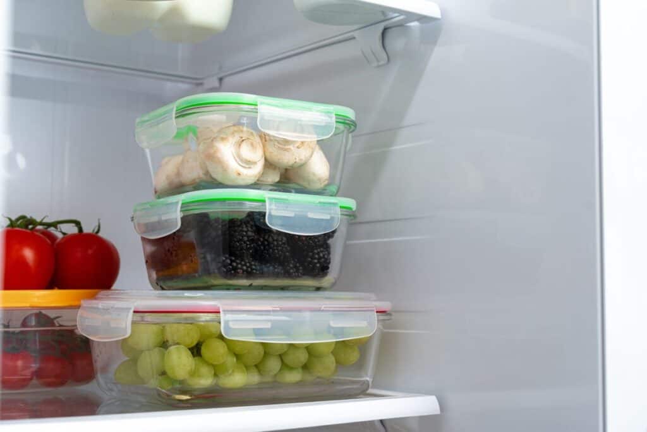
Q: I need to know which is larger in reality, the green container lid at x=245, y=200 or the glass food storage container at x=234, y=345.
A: glass food storage container
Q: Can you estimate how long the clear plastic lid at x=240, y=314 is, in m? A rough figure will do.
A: 0.23
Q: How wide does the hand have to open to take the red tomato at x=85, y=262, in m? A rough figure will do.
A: 0.05
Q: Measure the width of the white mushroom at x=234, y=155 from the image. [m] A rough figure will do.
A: 0.05
